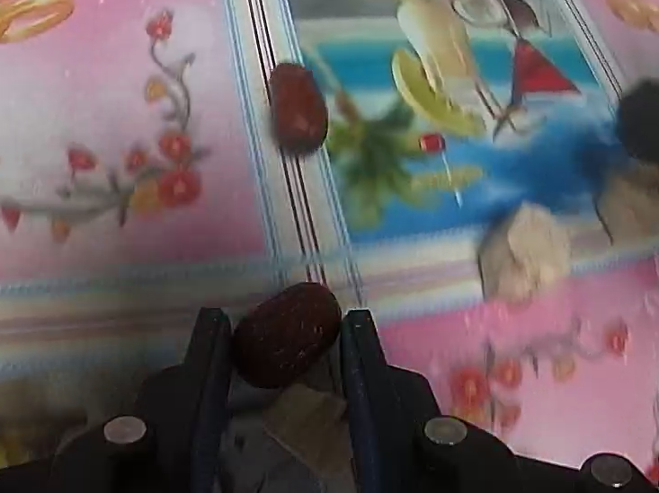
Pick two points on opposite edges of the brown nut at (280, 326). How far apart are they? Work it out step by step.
Actual size ≈ 1.8 cm
Opposite edges: (261, 302), (311, 365)
Apparent size = √((311 − 261)² + (365 − 302)²) = 80 px
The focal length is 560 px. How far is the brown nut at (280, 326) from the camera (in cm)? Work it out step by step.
Distance = focal length × actual size ÷ apparent size = 560 × 1.8 ÷ 80 = 12.6 cm
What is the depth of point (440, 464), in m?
0.07
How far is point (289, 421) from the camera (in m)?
0.12
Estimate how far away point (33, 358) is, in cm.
12.1
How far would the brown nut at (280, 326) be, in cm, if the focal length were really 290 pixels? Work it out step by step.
Distance = focal length × actual size ÷ apparent size = 290 × 1.8 ÷ 80 = 6.5 cm
